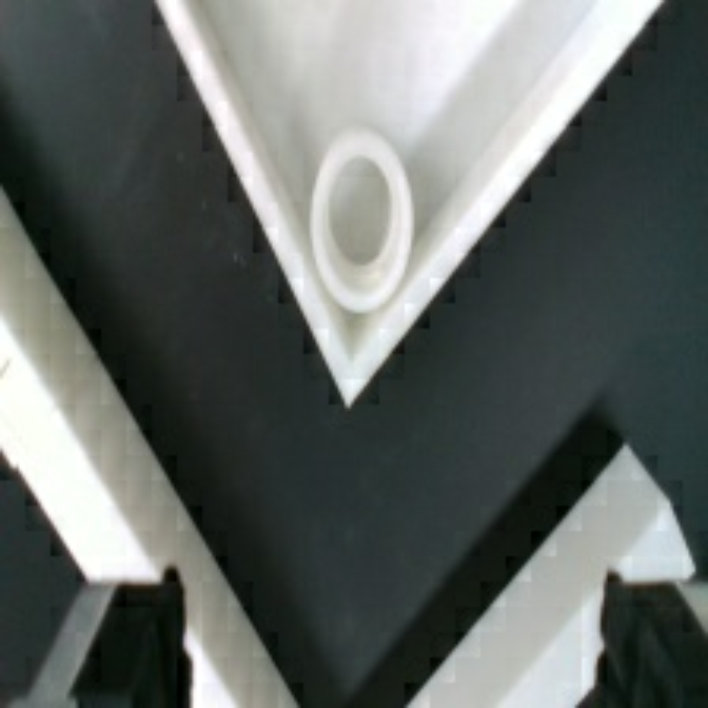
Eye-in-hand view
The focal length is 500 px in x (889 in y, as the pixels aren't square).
Prompt: Estimate the distance from the camera to pixel (586,504).
Response: I'd estimate 7.9 inches.

Prompt: Camera distance of pixel (561,535)?
Response: Roughly 8.0 inches.

Prompt: For this image, determine the depth of pixel (229,440).
Response: Its depth is about 7.8 inches.

Prompt: depth from camera for pixel (554,513)
Response: 8.2 inches, roughly.

Prompt: Depth of pixel (45,535) from the viewer?
Response: That's 8.0 inches.

Prompt: I want to know how far pixel (409,463) is from the camera.
Response: Looks like 7.9 inches.

Prompt: What's the as-the-crow-flies distance from pixel (561,535) to pixel (45,535)?
Response: Just about 8.2 inches.

